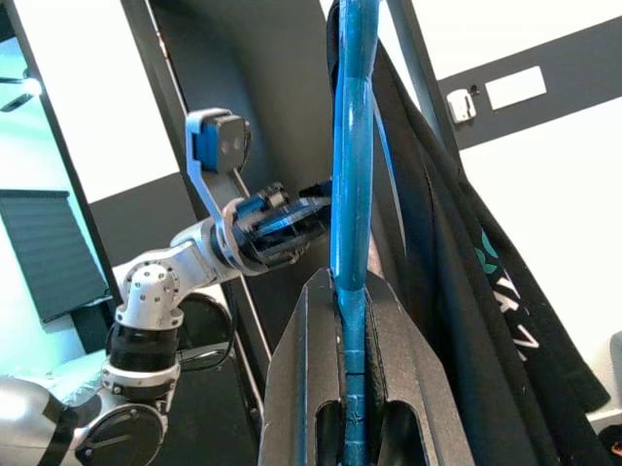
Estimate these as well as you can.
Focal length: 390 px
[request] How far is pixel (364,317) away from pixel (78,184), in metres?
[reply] About 1.456 m apart.
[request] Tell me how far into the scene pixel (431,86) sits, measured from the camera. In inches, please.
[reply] Looks like 43.3 in.
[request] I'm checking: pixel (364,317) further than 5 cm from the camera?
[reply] Yep.
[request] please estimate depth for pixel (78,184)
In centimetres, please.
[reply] I'd say 130.2 cm.
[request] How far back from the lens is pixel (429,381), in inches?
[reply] Roughly 2.8 in.
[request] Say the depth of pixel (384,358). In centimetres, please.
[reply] 7.2 cm or so.
